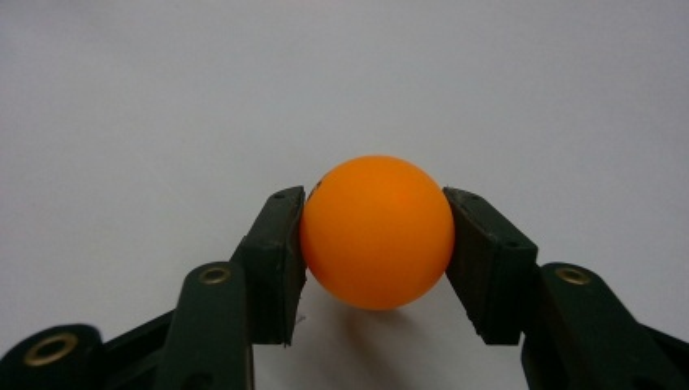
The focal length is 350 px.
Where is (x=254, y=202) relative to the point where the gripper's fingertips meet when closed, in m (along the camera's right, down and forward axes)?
(-0.045, -0.003, 0.032)

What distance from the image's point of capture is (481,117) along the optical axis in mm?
182

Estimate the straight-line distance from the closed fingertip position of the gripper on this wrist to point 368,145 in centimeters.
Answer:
6.1

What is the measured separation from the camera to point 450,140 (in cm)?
17.1

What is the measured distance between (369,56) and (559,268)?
0.166m

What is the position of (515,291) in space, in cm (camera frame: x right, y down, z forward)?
(3.4, 1.9, 7.0)

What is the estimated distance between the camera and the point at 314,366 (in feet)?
0.368

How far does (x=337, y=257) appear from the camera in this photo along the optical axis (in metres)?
0.075

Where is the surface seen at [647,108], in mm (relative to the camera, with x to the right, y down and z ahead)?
(170, -48, 197)

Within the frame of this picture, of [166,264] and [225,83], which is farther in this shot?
[225,83]

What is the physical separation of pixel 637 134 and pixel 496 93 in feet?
0.247

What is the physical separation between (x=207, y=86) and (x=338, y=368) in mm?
145

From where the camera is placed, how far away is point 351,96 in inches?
7.19

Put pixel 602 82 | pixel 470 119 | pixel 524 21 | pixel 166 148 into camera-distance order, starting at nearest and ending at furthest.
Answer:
pixel 166 148, pixel 470 119, pixel 602 82, pixel 524 21

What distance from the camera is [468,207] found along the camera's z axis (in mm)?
84

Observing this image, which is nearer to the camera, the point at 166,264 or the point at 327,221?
the point at 327,221

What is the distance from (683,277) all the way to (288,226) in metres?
0.164

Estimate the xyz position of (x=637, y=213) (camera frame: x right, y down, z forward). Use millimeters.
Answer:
(131, 9, 157)

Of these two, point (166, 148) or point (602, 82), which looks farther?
point (602, 82)

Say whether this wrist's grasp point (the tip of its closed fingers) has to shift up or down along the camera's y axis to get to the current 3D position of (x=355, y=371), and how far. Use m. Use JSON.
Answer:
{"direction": "down", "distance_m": 0.050}

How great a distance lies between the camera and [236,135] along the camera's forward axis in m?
0.163

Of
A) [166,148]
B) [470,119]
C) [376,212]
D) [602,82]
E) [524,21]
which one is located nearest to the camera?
[376,212]

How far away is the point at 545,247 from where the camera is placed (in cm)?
14.3

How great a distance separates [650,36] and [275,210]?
0.961 ft

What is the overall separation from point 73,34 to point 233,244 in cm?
16.3

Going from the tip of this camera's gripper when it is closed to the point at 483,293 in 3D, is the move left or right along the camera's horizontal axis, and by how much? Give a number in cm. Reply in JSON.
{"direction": "right", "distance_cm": 2.0}

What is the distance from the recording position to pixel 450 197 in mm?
91
